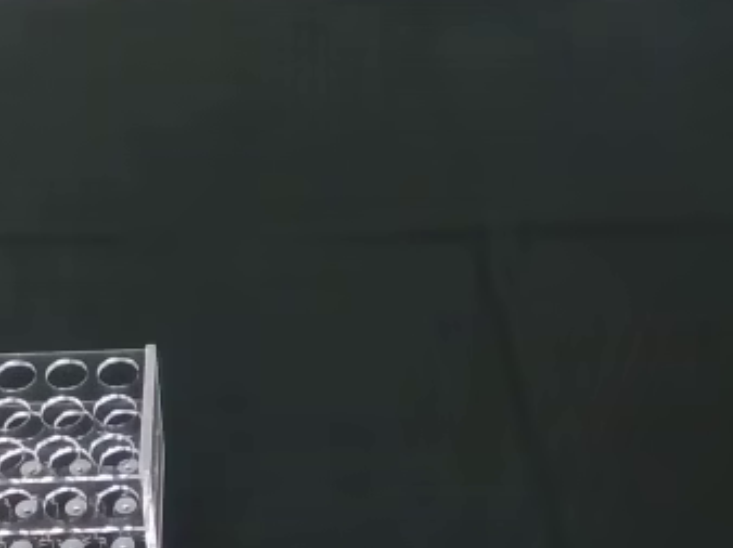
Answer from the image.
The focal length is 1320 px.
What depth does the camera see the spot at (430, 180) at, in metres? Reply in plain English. Along the camera's viewing axis, the spot at (430, 180) is 0.85 m out.
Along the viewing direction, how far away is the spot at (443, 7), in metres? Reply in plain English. The z-distance from the camera to the spot at (443, 7) is 1.02 m.
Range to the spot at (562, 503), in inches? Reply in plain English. Relative to the camera, the spot at (562, 503) sits at a depth of 26 in.
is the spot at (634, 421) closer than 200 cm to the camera yes
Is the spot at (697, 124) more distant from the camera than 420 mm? yes
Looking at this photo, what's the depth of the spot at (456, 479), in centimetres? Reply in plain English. The spot at (456, 479) appears at a camera distance of 66 cm.
